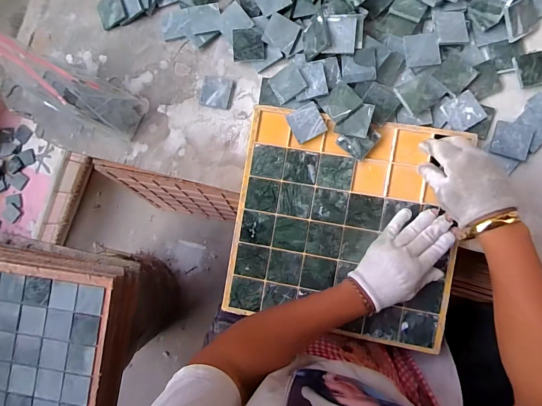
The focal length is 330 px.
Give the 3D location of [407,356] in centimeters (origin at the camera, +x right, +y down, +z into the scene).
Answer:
(23.0, 25.9, 54.7)

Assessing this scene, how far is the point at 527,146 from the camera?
462 mm

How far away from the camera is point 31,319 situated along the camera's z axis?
1.808ft

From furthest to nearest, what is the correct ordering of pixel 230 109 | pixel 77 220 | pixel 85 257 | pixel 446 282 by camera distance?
pixel 77 220 > pixel 85 257 > pixel 230 109 > pixel 446 282

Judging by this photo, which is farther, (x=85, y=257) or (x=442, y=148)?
(x=85, y=257)

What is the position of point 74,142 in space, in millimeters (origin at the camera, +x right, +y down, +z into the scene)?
(-329, -101, 545)

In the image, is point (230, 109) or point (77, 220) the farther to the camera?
point (77, 220)

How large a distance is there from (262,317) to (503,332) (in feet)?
0.884

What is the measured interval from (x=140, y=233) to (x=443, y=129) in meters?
0.876

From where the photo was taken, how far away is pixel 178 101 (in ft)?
1.787

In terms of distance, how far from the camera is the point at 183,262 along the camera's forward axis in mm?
998

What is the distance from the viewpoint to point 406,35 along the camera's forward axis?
49.1 cm

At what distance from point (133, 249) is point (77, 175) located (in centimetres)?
27.3

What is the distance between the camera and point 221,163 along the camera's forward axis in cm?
53.2

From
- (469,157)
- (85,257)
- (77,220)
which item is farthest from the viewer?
(77,220)

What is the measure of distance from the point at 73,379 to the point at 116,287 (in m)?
0.156

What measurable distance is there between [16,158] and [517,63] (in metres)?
1.217

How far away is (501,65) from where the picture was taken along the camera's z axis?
48.3 cm

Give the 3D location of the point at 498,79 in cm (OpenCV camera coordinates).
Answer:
(33.8, -18.3, 48.2)

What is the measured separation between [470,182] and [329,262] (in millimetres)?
220

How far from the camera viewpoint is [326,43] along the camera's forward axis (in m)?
0.481

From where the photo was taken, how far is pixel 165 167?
53.6 cm

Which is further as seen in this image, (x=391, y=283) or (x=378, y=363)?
(x=378, y=363)
